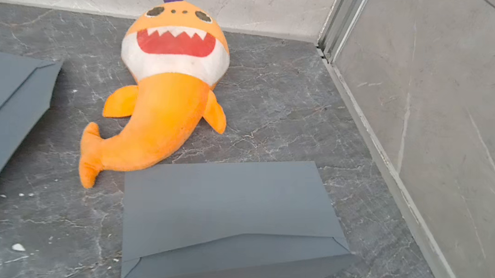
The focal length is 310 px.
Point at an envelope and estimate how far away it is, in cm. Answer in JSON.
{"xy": [231, 231], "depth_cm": 29.9}
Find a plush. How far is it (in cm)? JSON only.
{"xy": [175, 52], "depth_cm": 31.7}
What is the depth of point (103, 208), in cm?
28.3
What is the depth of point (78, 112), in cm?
34.3
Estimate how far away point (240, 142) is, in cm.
37.5
